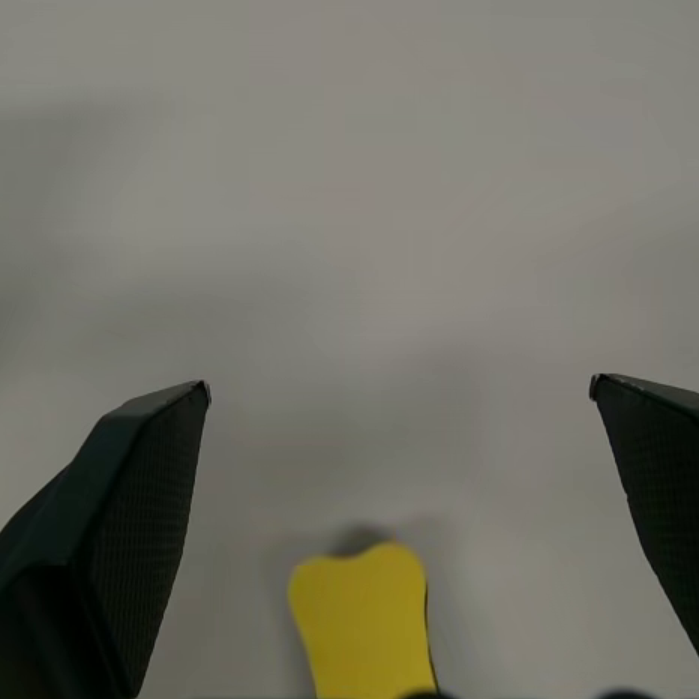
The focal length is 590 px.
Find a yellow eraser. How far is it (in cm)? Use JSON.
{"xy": [356, 605], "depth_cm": 14.4}
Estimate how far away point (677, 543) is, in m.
0.079
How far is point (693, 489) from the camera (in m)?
0.075
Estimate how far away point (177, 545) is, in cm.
8.6
